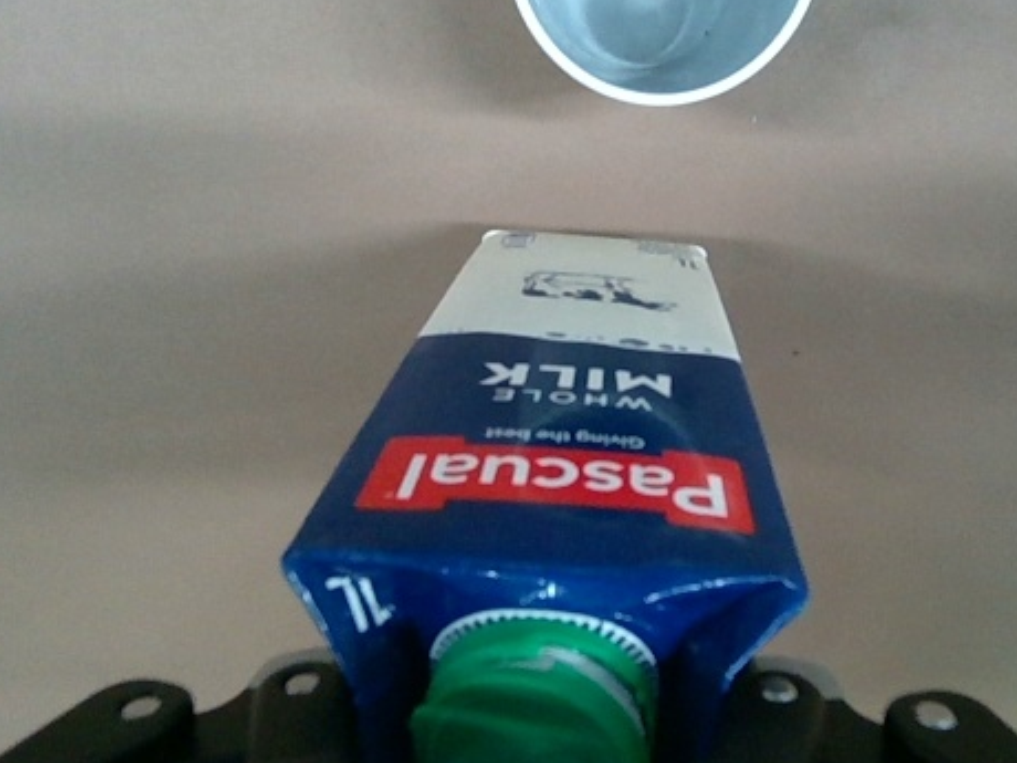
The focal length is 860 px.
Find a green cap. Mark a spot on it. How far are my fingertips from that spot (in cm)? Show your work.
Where the fingertips would meet: at (558, 643), depth ≈ 16.4 cm
Green cap: at (533, 719), depth ≈ 10.5 cm
Forward = object depth - fingertip depth = 10.5 - 16.4 = -5.9 cm
Right of the fingertips ≈ 0.1 cm
Down from the fingertips ≈ -1.3 cm
Total distance = √(forward² + right² + down²) = √((-5.9)² + 0.1² + (-1.3)²) = 6.0 cm
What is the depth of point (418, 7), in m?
0.310
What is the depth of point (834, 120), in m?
0.331
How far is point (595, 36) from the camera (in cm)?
30.9
